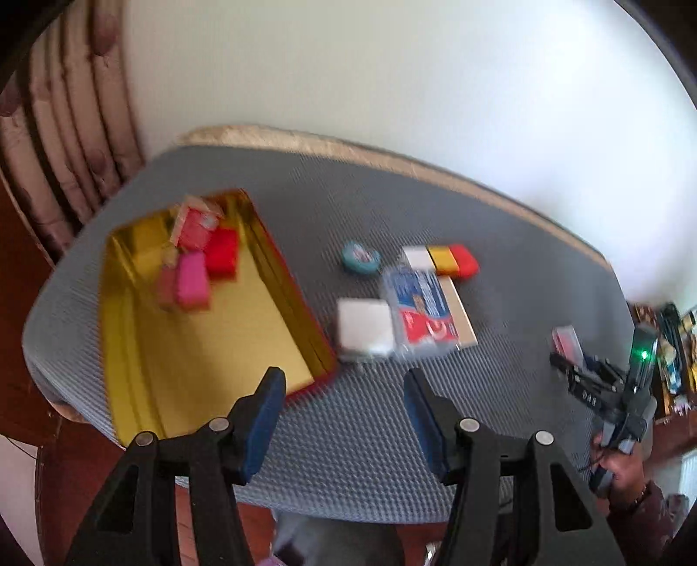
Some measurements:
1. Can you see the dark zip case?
No.
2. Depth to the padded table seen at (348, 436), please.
19.9cm.
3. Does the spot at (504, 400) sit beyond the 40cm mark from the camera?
No.
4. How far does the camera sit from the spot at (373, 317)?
22.9cm.
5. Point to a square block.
(365, 325)
